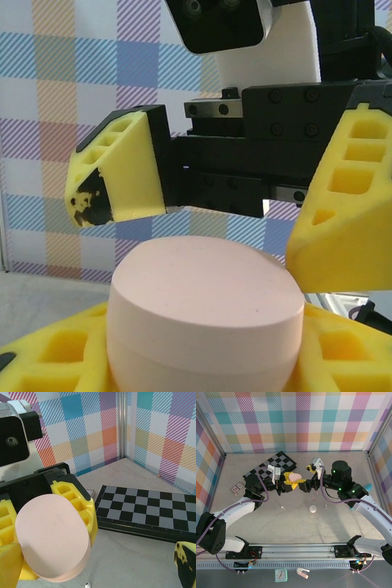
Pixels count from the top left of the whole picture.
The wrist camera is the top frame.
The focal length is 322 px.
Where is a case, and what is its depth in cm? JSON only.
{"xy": [206, 314], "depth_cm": 5.6}
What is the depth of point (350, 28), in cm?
18.7
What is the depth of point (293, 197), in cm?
16.4
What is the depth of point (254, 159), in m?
0.162
